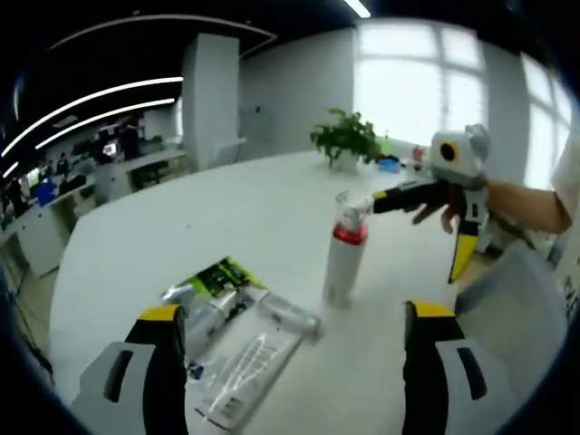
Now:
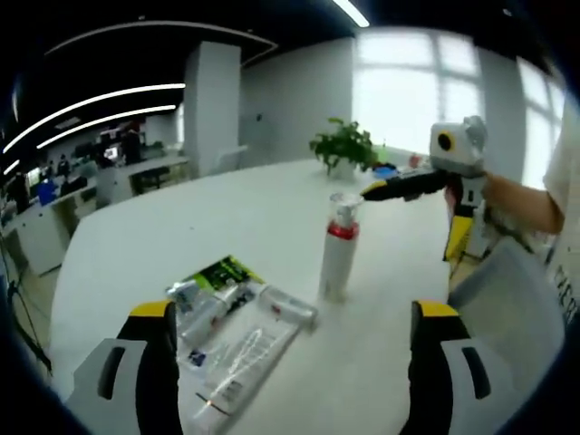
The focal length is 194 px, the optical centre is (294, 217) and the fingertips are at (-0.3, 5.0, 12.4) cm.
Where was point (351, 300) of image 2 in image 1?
[356, 305]
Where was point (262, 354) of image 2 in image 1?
[261, 368]
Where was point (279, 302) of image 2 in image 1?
[280, 310]
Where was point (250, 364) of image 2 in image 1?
[248, 379]
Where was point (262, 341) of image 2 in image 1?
[262, 353]
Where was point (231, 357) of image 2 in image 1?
[229, 371]
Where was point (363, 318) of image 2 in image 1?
[369, 325]
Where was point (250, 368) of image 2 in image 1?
[249, 383]
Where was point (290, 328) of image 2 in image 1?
[292, 338]
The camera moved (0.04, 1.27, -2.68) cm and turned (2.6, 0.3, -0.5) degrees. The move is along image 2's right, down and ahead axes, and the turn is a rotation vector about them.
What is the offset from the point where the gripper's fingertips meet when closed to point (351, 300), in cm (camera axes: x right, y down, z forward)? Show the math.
Same point in image 1: (356, 305)
Lens distortion: too large to triangulate
Estimated depth ≈ 28.8 cm
Right of the camera ≈ 9.2 cm
Down from the camera ≈ 13.5 cm
From the fingertips = (right, down, depth) - fingertips = (9.2, 13.5, 28.8) - (-0.3, 5.0, 12.4) = (9.5, 8.5, 16.4) cm
Between the fingers? no
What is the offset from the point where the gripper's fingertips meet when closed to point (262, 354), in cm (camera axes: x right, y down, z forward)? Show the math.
Same point in image 1: (261, 368)
Lens distortion: too large to triangulate
Estimated depth ≈ 18.2 cm
Right of the camera ≈ -3.7 cm
Down from the camera ≈ 15.9 cm
From the fingertips = (right, down, depth) - fingertips = (-3.7, 15.9, 18.2) - (-0.3, 5.0, 12.4) = (-3.4, 10.9, 5.8) cm
Between the fingers? no
